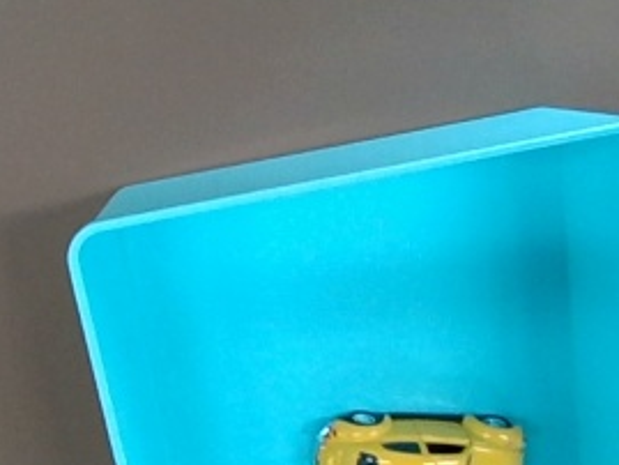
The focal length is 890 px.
Determine whether point (58, 291) is positioned at a distance of less than 1000 millimetres from the camera. True or false?
True.
What's the spatial distance between point (65, 37) and point (307, 318)? Roughly is fine. Write numbers in words.
One hundred eighty-four millimetres.
How far does the camera sit from point (373, 265)? Roughly is fine. Write numbers in words.
Four hundred sixty millimetres.
Where along the depth axis is point (65, 37), counting from the camera? Roughly is fine. Write numbers in words.
Four hundred five millimetres.
